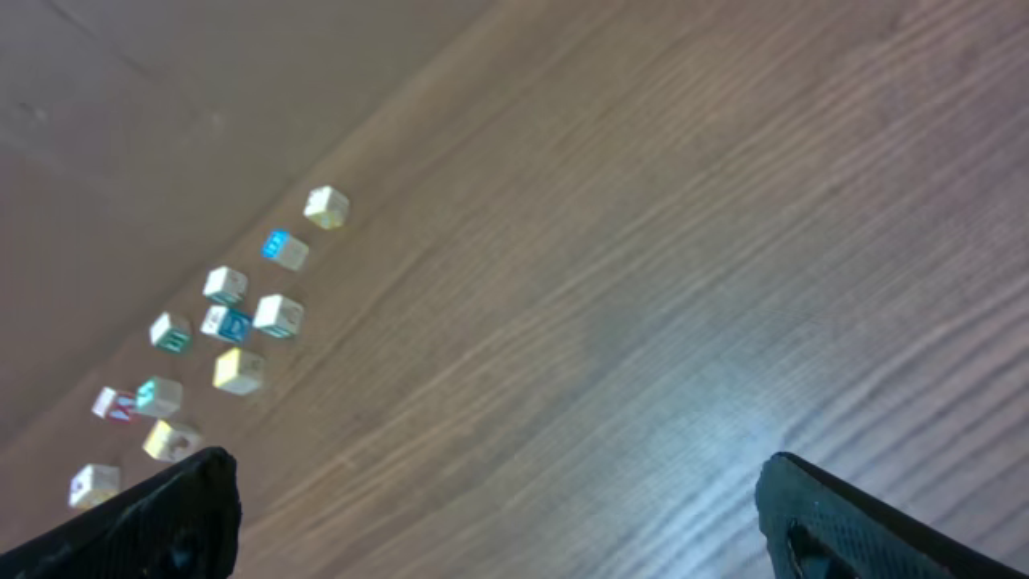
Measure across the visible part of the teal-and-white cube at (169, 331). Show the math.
Real size ≈ 4.4 cm
Edges: (152, 327), (191, 337)
Size in the image = √((191 - 152)² + (337 - 327)²) = 40 px
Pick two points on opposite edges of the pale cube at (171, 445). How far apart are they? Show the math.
Real size ≈ 3.6 cm
Edges: (164, 460), (181, 425)
Size in the image = √((181 - 164)² + (460 - 425)²) = 39 px
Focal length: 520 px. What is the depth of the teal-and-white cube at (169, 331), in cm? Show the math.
Depth = focal length · real size / size in the image = 520 · 4.4 / 40 = 57.2 cm
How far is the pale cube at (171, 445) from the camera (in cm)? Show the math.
Depth = focal length · real size / size in the image = 520 · 3.6 / 39 = 48.0 cm
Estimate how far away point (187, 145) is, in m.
0.566
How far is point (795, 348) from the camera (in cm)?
28.1
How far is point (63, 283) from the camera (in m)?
0.630
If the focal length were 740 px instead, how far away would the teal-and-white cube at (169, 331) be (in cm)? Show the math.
Depth = focal length · real size / size in the image = 740 · 4.4 / 40 = 81.4 cm
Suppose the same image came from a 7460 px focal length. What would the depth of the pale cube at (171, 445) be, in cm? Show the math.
Depth = focal length · real size / size in the image = 7460 · 3.6 / 39 = 688.6 cm
